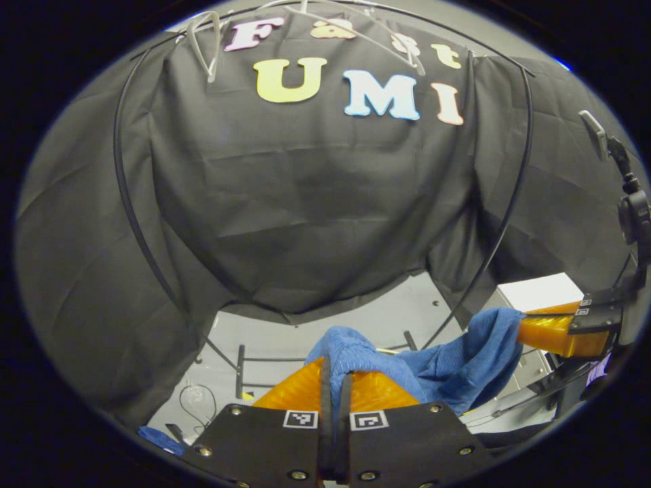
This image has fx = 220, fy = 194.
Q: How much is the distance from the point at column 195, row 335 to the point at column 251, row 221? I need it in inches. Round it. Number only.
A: 34
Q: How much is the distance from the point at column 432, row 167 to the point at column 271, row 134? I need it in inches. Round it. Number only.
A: 30
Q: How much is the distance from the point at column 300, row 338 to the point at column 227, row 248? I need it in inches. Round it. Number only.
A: 26
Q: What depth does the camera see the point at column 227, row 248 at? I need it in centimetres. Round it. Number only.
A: 100
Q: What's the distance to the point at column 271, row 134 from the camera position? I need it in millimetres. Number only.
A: 778
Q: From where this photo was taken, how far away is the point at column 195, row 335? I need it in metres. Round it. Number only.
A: 1.01
